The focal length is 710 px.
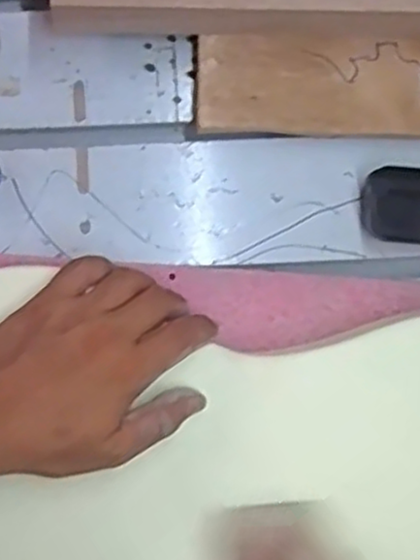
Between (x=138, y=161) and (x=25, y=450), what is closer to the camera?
(x=25, y=450)

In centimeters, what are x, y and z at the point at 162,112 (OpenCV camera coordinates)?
(-3.4, -12.1, 50.6)

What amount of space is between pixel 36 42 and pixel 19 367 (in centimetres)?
23.5

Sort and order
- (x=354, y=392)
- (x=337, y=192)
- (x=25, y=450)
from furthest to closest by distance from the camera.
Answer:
(x=337, y=192) > (x=354, y=392) > (x=25, y=450)

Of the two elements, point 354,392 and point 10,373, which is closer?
point 10,373

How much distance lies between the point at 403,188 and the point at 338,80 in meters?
0.088

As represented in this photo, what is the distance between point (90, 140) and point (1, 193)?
0.240 feet

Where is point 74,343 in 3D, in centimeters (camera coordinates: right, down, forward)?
(-7.7, 3.5, 40.9)

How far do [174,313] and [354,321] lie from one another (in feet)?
0.444

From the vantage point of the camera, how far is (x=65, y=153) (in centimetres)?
49.1

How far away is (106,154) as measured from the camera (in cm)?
49.7

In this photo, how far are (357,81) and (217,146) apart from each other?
10.7 cm

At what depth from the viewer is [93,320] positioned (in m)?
0.416

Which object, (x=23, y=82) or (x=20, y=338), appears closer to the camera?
(x=20, y=338)

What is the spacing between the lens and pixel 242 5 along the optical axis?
0.443 meters

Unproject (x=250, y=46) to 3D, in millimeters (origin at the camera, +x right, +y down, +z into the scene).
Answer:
(30, -165, 497)

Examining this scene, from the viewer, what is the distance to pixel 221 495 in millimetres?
448

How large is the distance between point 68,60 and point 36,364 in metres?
0.223

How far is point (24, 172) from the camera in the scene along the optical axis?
48.6cm

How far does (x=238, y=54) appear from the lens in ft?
1.626

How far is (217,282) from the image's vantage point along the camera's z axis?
1.653ft

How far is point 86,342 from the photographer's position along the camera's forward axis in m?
0.409

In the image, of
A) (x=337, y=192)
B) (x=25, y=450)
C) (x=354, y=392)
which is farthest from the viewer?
(x=337, y=192)
